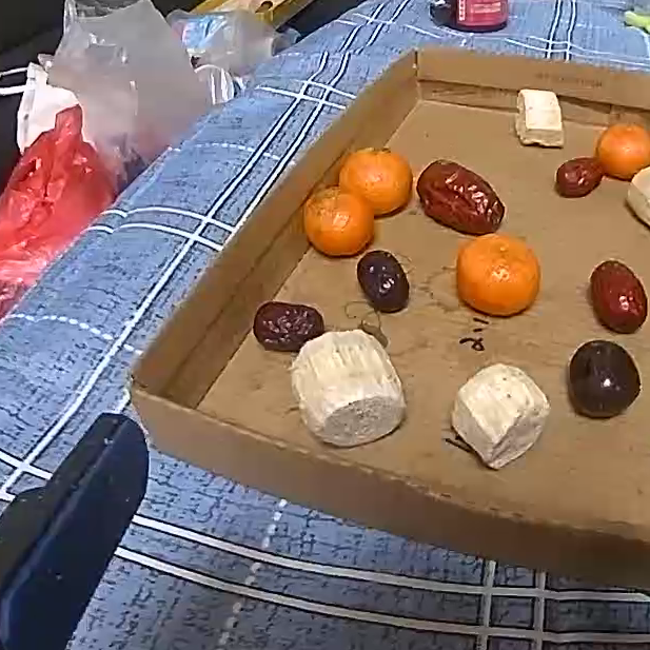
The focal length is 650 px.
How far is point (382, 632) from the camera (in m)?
0.154
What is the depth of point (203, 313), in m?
0.227
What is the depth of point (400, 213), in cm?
31.9
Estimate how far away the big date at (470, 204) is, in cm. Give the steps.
True span ≈ 4.4 cm
Edges: (418, 178), (501, 220)
Span in pixels = √((501 − 418)² + (220 − 178)²) = 93 px
Depth = focal length × true span ÷ span in pixels = 650 × 4.4 ÷ 93 = 30.8 cm
